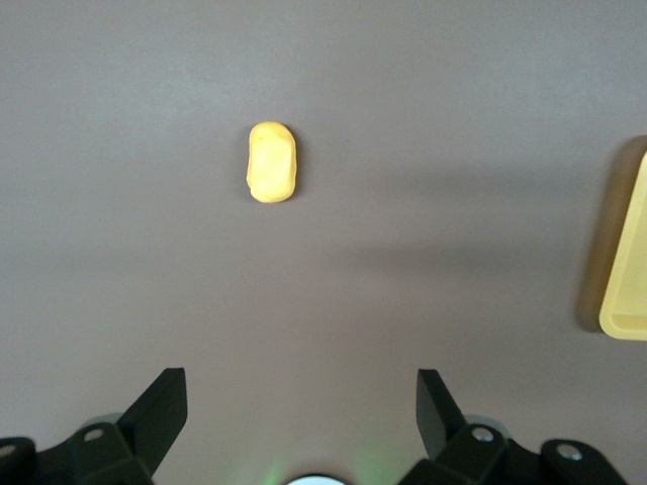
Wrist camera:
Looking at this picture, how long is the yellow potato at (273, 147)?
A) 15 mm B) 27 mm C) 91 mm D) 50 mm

C

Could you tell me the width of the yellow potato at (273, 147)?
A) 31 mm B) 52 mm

B

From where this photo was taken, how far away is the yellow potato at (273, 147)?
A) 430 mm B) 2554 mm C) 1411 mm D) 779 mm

A

